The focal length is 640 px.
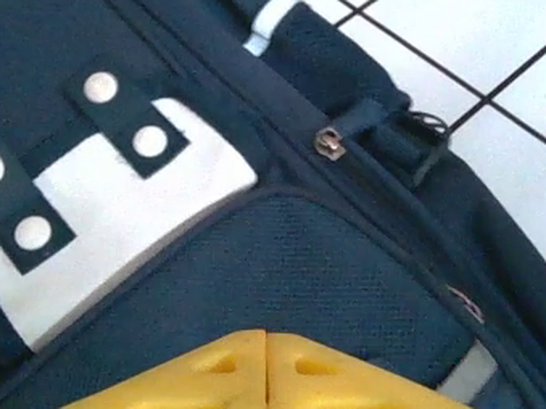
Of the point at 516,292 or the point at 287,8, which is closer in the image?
the point at 516,292

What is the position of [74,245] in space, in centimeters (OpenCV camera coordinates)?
(-7.8, 1.6, 25.2)

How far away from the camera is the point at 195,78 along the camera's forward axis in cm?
28.0

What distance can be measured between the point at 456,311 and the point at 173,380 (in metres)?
0.167

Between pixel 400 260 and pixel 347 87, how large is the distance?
0.317 feet

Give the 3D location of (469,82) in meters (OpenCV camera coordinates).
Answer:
(0.113, -0.070, 0.366)

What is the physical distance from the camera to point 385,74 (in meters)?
0.302

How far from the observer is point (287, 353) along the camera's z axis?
0.281 ft

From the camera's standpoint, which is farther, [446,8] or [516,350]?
[446,8]

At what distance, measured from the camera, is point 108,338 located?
22.9 centimetres

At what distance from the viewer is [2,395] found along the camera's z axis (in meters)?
0.220

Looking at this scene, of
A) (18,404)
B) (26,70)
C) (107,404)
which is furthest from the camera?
(26,70)

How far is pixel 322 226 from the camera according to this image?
250mm

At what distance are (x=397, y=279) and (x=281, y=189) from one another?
0.058 meters

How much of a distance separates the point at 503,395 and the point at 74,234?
165 mm

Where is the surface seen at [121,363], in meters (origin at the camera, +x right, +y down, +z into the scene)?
(-0.053, 0.055, 0.226)

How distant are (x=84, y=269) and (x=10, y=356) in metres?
0.040

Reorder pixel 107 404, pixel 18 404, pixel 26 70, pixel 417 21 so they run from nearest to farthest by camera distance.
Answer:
pixel 107 404 < pixel 18 404 < pixel 26 70 < pixel 417 21

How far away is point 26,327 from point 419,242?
0.509 feet

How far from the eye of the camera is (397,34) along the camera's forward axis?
1.270 ft

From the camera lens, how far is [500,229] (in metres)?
0.250

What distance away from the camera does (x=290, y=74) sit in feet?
1.014

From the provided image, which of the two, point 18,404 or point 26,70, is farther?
point 26,70
